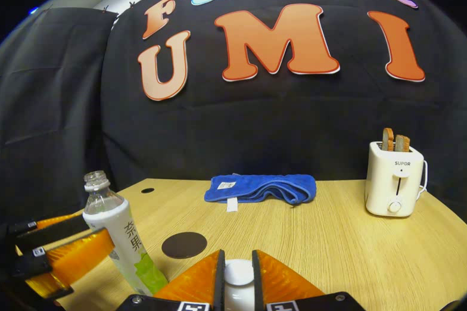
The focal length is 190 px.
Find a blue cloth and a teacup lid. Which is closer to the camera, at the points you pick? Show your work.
Blue cloth: at (261, 188), depth ≈ 48.0 cm
Teacup lid: at (239, 297), depth ≈ 9.1 cm
Compare the depths: 9.1 < 48.0
Closer to the camera: teacup lid
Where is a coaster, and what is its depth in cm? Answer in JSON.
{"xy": [184, 244], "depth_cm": 32.4}
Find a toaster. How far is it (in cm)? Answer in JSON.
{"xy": [394, 185], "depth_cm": 25.8}
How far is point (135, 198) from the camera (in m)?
0.596
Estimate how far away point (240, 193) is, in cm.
49.9
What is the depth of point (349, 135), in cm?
43.8
